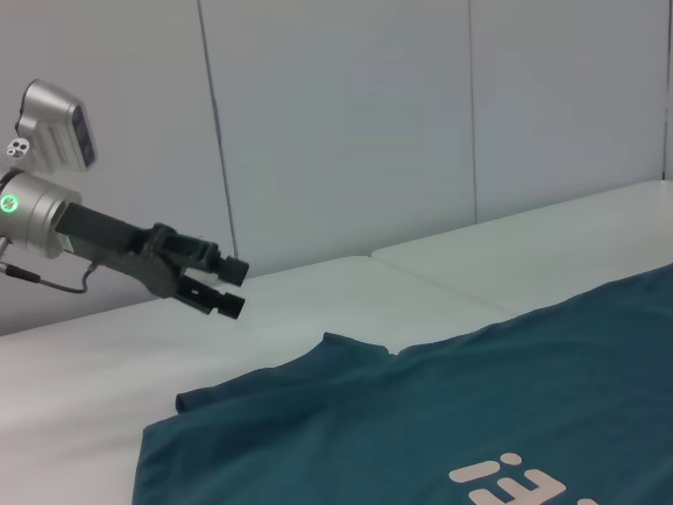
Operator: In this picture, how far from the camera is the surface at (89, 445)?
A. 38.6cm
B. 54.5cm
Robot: B. 54.5cm
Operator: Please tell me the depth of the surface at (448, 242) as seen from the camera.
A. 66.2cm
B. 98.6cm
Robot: B. 98.6cm
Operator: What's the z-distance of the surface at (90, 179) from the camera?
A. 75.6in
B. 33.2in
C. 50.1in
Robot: B. 33.2in
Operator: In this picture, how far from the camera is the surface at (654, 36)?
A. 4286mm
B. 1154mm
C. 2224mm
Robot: B. 1154mm
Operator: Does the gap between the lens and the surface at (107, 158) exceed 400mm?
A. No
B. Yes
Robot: B. Yes
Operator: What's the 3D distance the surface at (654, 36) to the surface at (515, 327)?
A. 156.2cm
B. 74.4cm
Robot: B. 74.4cm
